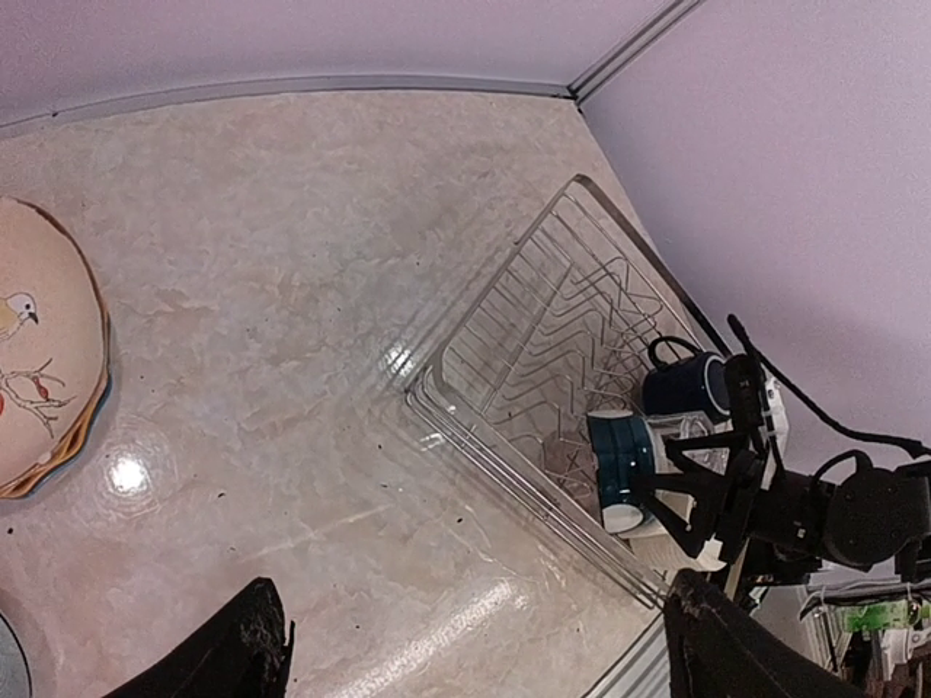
the bird side-to-side offset from the gripper axis - 294 mm left.
jaw tips to the bird forward along the tool axis - 176 mm.
